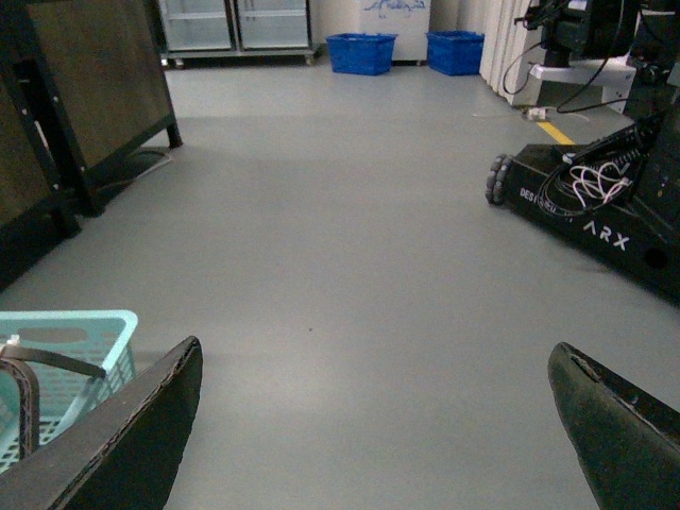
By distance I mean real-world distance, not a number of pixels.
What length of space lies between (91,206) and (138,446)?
4.784ft

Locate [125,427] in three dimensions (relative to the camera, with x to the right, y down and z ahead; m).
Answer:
(-0.035, 0.028, 0.069)

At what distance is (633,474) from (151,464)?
0.285 feet

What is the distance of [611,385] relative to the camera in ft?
0.265

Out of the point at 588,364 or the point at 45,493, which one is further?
the point at 588,364

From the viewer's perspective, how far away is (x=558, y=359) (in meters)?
0.096

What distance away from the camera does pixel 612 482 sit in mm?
79

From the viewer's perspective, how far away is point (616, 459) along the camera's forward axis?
7.8cm

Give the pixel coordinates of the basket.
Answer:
(74, 324)

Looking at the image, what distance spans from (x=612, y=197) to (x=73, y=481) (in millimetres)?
1134

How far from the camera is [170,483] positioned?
0.083 m

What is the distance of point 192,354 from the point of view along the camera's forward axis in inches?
3.62

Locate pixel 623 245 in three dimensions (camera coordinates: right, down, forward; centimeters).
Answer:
(63.6, -3.2, 94.3)

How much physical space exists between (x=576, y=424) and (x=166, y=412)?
0.274ft

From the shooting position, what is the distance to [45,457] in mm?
64

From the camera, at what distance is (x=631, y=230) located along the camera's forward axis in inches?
36.24
